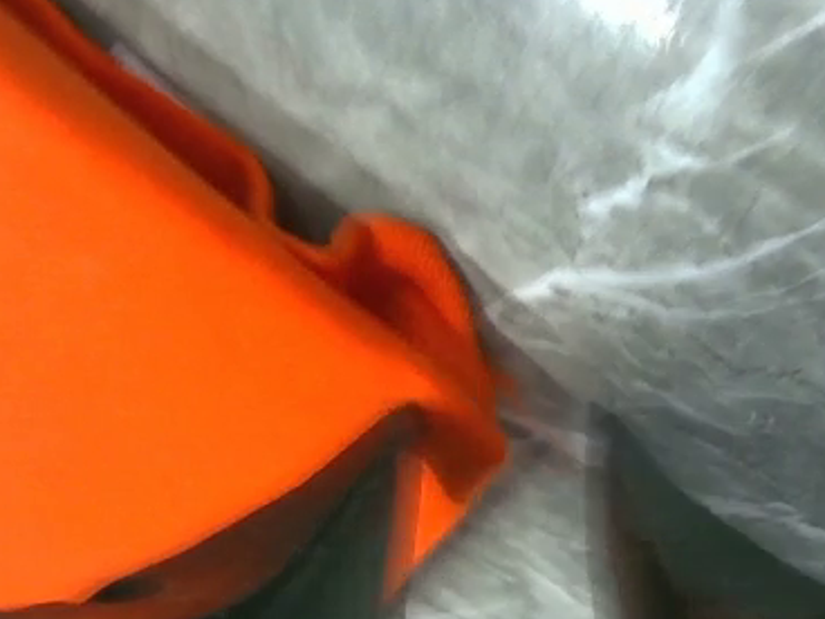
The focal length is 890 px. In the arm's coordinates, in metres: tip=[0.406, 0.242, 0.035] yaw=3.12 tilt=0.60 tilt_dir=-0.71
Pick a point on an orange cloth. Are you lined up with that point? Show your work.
Orange cloth: at (72, 357)
Where the gripper would land, going straight down: (499, 429)
Gap right in the picture ≈ -0.088 m
Gap up in the picture ≈ -0.003 m
Picture right, in the arm's axes = (cos(yaw), sin(yaw)) = (cos(3.12), sin(3.12)) = (-1.000, 0.022)
Picture up, in the arm's axes = (-sin(yaw), cos(yaw)) = (-0.022, -1.000)
Move = gap right × picture right + gap up × picture up = -0.088 × (-1.000, 0.022) + (-0.003) × (-0.022, -1.000) = (0.088, 0.001) m
New position = tip + move = (0.406, 0.242) + (0.088, 0.001) = (0.494, 0.243) m
Length of the move = √(0.088² + 0.001²) = 0.088 m
Lined up (within 0.02 m)? 0.088 ≥ 0.02, so no
